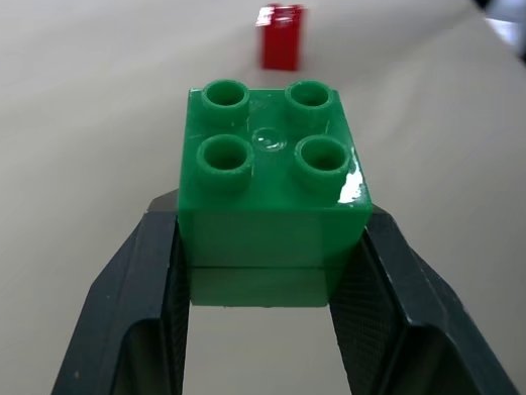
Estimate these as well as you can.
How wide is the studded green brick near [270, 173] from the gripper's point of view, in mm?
33
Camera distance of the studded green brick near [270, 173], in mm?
73
